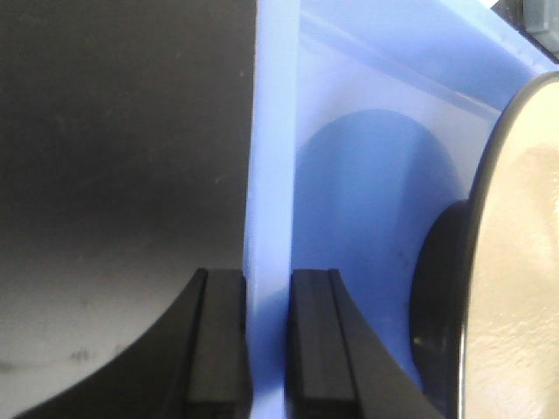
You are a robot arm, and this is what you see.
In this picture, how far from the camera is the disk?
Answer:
20.6 cm
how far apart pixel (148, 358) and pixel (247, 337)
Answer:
2.6 cm
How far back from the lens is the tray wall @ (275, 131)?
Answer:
11.0 cm
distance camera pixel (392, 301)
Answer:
20.0 cm
